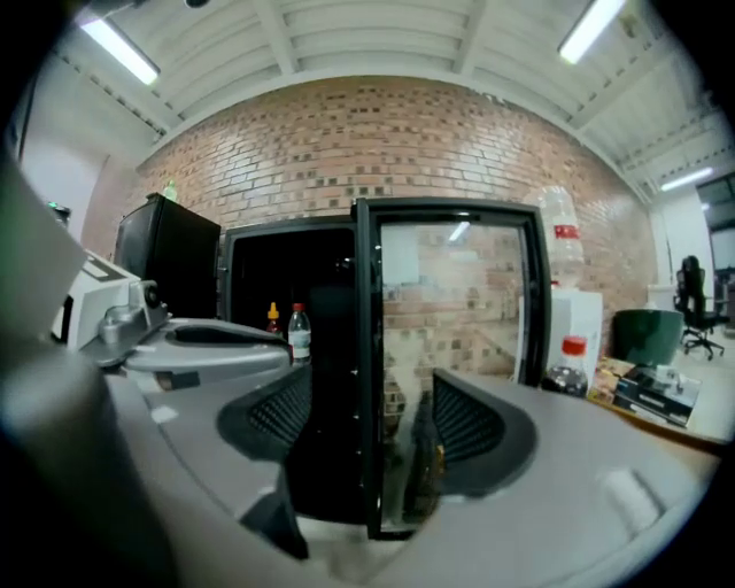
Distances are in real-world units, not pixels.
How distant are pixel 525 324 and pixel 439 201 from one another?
29.8 centimetres

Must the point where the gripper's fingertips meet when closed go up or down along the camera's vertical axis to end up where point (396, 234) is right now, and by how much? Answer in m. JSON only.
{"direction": "up", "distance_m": 0.152}

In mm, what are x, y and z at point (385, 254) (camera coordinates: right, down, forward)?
(29, -61, 314)

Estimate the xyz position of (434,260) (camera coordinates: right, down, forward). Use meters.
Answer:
(0.121, -0.051, 0.309)

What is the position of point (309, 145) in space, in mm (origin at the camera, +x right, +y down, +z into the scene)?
(-328, -777, 758)

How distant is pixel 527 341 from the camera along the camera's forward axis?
0.270 meters

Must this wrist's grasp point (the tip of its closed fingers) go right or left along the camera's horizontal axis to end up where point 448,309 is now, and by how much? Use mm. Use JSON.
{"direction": "right", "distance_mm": 154}

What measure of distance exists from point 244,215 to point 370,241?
85.9cm

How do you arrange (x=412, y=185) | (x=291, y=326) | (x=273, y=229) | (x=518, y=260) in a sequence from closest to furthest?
(x=518, y=260) → (x=273, y=229) → (x=291, y=326) → (x=412, y=185)

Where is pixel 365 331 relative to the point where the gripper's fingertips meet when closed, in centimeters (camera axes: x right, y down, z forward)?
(0.0, 1.9, 17.4)

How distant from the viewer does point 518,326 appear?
0.284m

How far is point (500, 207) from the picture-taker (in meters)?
0.266

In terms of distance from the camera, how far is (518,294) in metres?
0.286

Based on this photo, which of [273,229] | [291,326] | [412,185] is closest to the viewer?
[273,229]

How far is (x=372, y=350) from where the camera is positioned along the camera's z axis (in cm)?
28.2

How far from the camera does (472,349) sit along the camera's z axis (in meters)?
0.298

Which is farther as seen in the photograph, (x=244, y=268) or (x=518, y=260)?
(x=244, y=268)

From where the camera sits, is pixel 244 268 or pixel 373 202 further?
pixel 244 268

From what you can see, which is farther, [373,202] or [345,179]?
[345,179]

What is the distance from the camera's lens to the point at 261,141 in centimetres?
76.4

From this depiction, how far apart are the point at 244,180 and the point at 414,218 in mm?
1031

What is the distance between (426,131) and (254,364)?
1.207 m

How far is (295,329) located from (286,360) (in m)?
0.376

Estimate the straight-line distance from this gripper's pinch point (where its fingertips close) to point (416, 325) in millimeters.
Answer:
223

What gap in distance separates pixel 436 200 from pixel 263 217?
2.708ft

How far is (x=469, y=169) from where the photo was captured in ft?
2.442

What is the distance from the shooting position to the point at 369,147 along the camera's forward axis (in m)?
0.753
